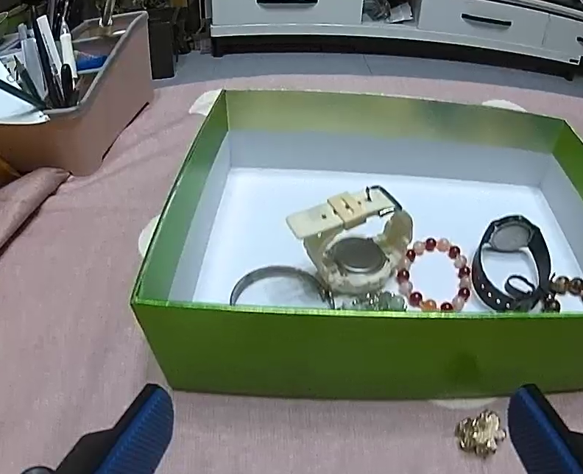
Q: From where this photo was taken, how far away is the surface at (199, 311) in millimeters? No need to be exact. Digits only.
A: 175
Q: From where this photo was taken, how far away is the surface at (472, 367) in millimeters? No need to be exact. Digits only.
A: 194
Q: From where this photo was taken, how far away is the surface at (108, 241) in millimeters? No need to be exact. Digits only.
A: 310
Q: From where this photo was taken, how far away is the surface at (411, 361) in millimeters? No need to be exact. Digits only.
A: 191
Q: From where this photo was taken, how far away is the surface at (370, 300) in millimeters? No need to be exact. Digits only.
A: 257
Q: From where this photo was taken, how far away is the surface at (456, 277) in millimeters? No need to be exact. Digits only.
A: 280
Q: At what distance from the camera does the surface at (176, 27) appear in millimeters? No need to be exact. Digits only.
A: 1648
